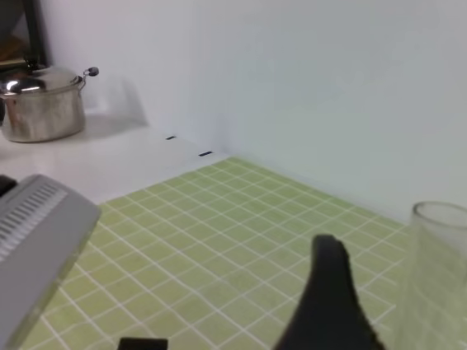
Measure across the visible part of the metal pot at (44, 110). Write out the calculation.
True span ≈ 18.6 cm
Edge pixels: (49, 67), (49, 139)
Span in the image = 139 - 67 = 72 px
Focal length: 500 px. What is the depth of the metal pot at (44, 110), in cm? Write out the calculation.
Distance = focal length * true span / span in the image = 500 * 18.6 / 72 = 129.2 cm
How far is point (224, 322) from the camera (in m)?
0.589
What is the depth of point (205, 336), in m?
0.569
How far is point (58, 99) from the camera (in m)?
1.201
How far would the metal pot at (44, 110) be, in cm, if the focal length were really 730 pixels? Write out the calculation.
Distance = focal length * true span / span in the image = 730 * 18.6 / 72 = 188.6 cm
